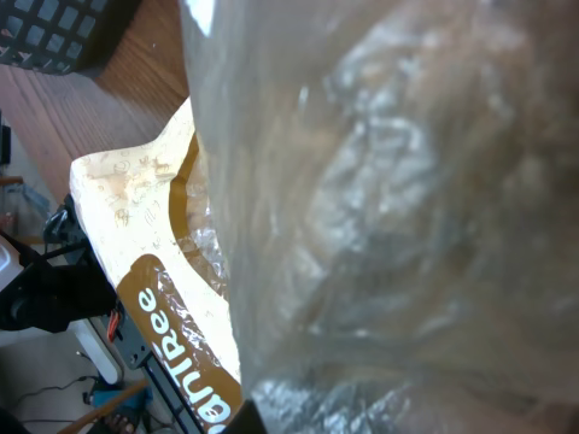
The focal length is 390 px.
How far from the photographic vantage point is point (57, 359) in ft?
6.394

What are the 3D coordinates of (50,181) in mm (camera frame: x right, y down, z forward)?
(-355, -53, 612)

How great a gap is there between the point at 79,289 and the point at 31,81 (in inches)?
15.72

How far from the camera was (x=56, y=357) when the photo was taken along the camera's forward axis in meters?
1.955

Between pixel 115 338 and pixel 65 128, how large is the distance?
0.323 m

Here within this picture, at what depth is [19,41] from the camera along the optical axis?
47.1 cm

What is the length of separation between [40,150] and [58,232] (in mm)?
170

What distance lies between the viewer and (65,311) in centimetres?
43.6

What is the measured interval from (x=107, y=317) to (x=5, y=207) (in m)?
2.224

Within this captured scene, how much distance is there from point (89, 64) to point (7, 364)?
87.75 inches

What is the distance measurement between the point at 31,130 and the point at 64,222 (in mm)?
207

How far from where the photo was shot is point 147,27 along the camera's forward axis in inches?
20.53

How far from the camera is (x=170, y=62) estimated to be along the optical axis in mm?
498

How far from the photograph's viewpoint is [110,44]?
54.0 centimetres

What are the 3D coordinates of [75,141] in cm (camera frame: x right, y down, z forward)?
(-30.6, -10.8, 58.8)

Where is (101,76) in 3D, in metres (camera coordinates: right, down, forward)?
(-0.259, -0.195, 0.564)

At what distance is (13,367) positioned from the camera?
213.2 centimetres

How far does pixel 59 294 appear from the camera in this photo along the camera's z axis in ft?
1.388
